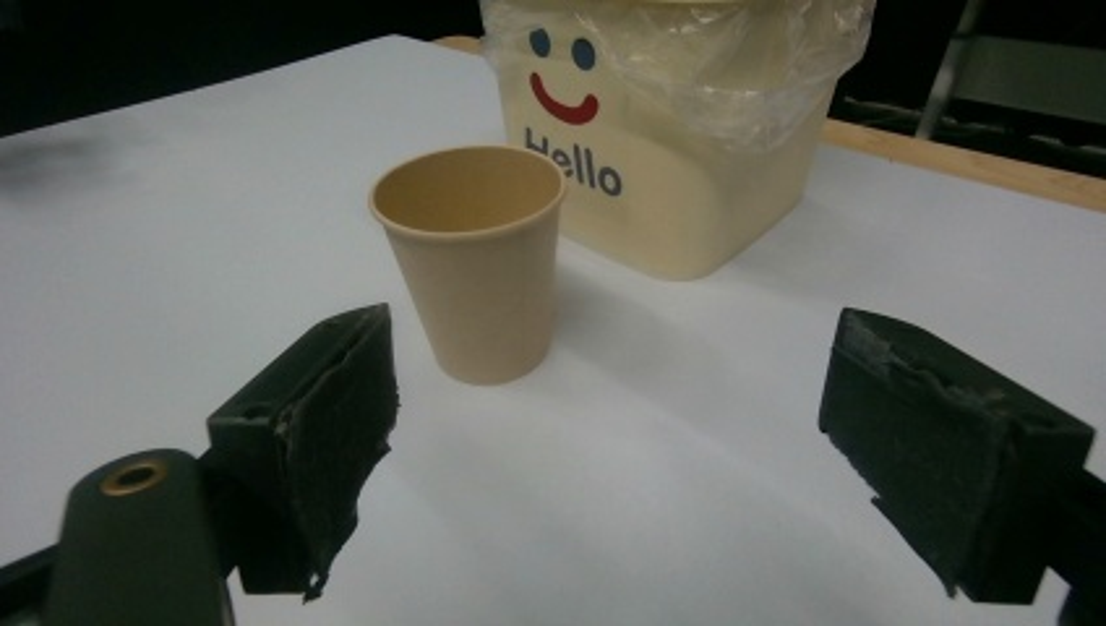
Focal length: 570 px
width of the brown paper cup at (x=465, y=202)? 5.7cm.
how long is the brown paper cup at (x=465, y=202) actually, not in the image 10.0cm.
